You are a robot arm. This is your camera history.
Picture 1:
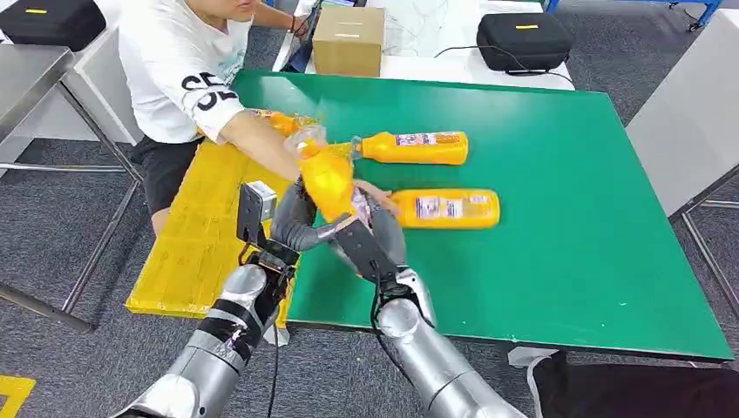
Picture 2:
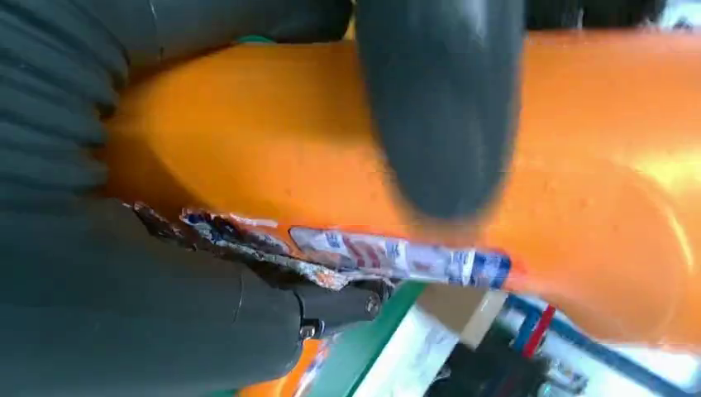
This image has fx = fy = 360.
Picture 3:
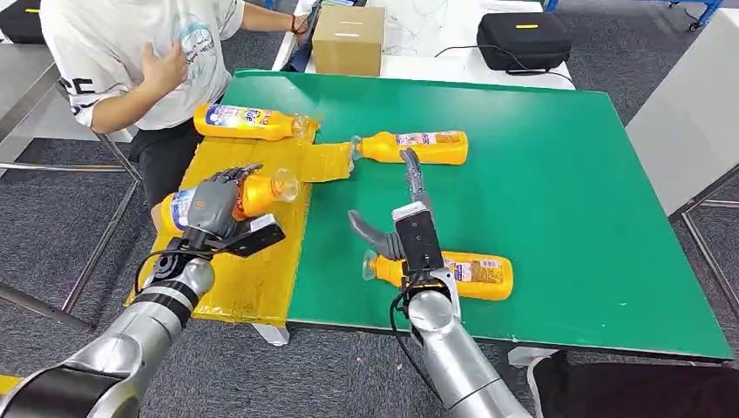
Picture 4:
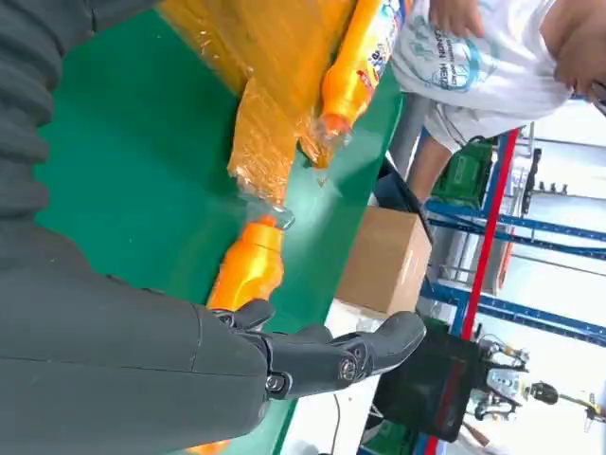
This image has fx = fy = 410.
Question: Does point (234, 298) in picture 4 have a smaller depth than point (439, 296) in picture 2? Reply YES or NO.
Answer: YES

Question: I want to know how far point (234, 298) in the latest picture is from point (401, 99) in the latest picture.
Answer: About 68.7 cm

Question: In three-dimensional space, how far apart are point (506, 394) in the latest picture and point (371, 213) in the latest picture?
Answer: About 396.0 cm

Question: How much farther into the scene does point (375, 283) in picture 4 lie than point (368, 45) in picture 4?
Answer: About 22.4 cm

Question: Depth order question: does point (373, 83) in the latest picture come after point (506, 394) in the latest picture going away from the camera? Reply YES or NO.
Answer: NO

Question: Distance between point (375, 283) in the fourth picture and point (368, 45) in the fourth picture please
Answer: About 45.0 cm

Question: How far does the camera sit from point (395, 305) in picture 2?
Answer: About 73.2 cm

